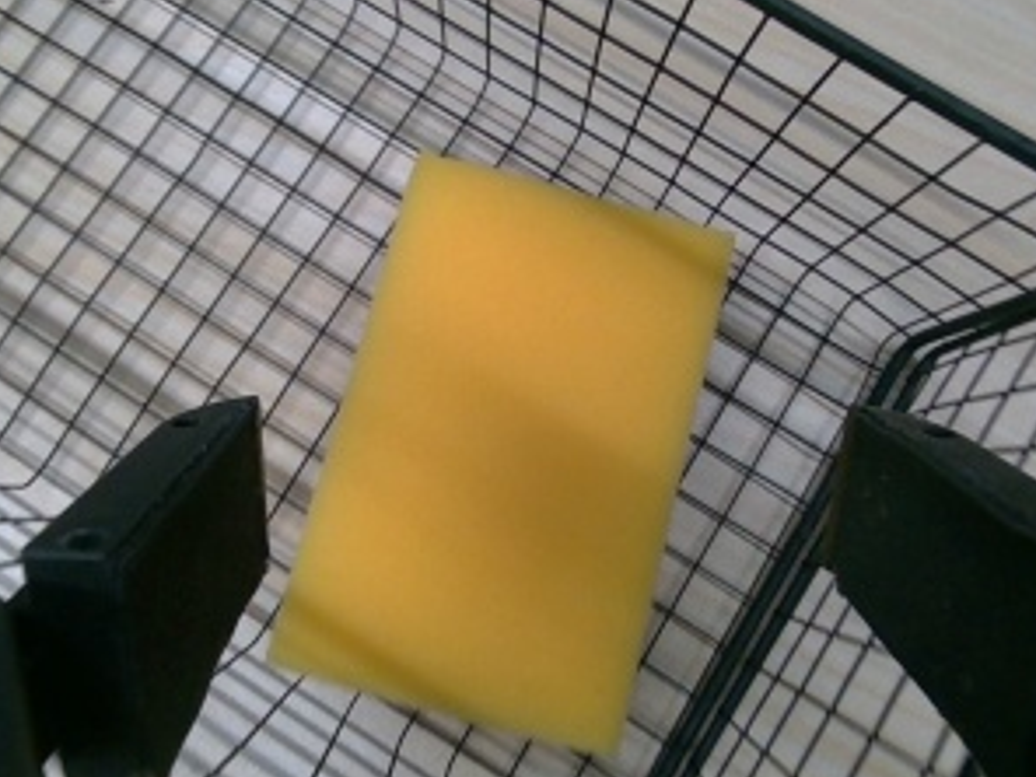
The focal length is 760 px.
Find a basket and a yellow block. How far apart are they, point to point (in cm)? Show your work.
Basket: pixel (71, 159), depth ≈ 19.2 cm
Yellow block: pixel (470, 586), depth ≈ 14.3 cm
Difference across the image ≈ 13.9 cm
Depth difference = 19.2 - 14.3 = 4.9 cm
Straight-line distance = sqrt(difference across the image^2 + depth difference^2) = sqrt(13.9^2 + 4.9^2) = 14.7 cm
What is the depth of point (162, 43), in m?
0.20
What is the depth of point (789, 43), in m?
0.19
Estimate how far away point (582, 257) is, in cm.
15.3
